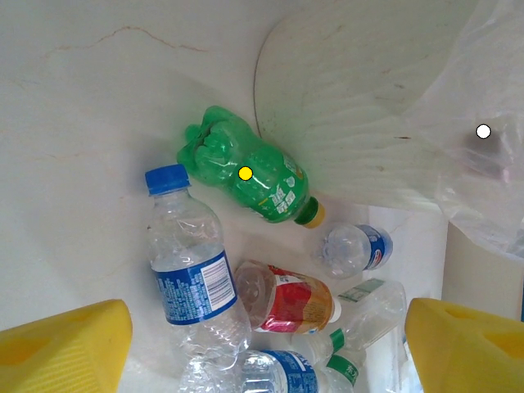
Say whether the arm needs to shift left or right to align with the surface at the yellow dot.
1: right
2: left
2
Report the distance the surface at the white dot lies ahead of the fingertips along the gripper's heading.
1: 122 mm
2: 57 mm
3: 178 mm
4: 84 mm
4
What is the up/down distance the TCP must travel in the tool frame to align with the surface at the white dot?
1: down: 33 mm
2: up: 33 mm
2
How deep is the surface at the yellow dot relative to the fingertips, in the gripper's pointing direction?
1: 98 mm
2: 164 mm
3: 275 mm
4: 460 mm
2
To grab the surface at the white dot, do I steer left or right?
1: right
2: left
1
